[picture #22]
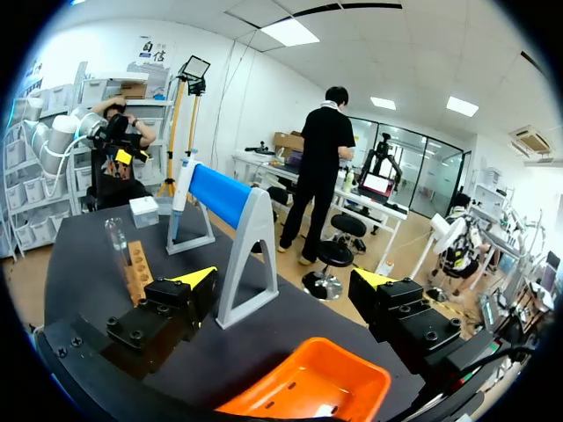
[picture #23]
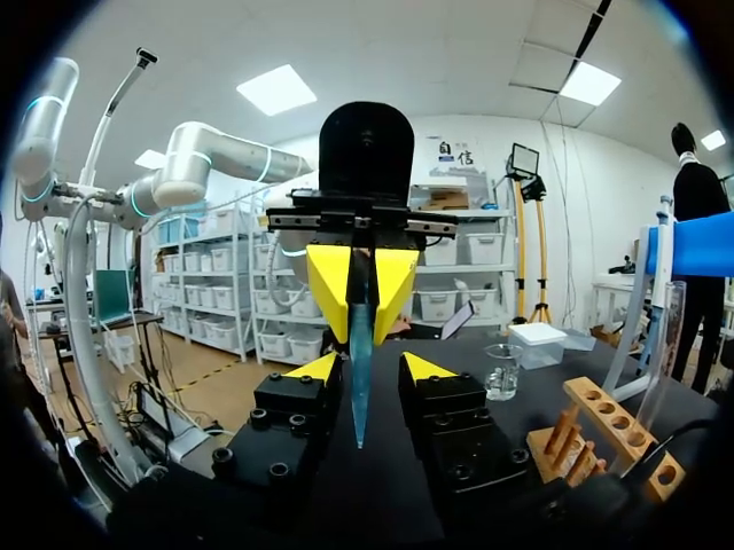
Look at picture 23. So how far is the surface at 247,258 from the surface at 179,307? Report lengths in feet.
5.4
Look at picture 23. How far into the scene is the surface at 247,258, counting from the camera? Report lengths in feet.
7.9
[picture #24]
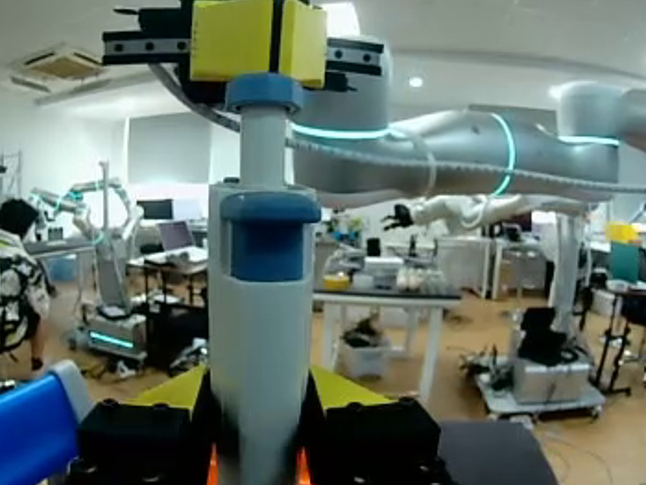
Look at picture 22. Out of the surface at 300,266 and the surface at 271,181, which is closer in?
surface at 300,266
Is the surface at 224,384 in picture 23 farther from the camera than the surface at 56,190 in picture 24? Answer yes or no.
no
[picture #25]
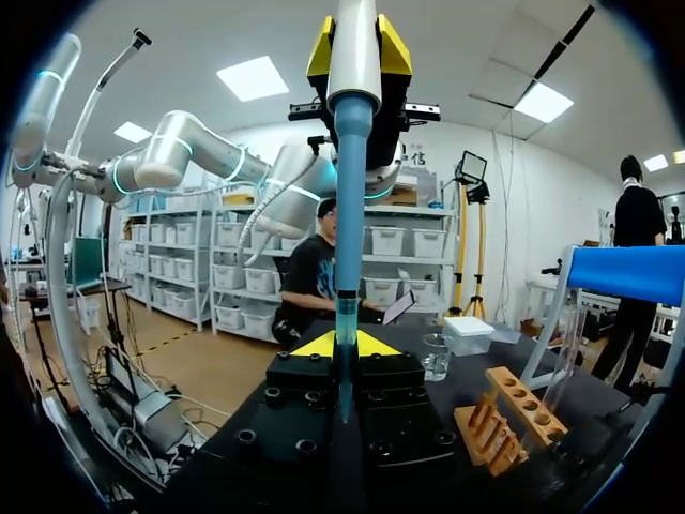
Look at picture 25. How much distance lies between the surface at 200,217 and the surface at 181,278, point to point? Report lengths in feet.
2.5
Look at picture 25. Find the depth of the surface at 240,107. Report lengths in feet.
7.0
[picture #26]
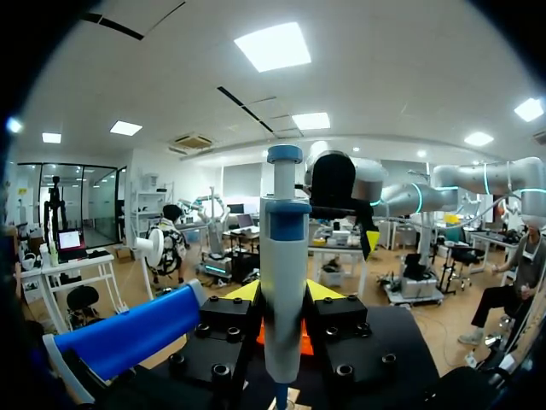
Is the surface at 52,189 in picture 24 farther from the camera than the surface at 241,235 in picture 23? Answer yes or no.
yes
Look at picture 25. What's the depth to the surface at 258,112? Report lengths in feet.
7.6
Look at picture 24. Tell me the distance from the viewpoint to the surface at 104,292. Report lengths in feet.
8.7
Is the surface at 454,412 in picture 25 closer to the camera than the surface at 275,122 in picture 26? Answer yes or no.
yes
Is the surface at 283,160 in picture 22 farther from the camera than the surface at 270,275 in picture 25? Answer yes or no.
yes
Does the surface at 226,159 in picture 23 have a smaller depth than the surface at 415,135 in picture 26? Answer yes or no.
yes
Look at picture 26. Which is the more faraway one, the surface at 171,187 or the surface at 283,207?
surface at 171,187
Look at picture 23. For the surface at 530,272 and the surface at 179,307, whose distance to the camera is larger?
surface at 179,307
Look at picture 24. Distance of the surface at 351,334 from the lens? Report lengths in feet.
8.5
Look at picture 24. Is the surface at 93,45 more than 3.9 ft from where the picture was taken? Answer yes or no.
yes
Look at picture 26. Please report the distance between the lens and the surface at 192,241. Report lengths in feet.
16.0
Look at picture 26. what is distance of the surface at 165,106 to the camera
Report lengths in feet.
6.3
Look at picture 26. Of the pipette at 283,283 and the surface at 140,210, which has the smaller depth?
pipette at 283,283
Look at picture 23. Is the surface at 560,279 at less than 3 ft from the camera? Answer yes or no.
no
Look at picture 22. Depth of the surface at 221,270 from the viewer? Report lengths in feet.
1.5
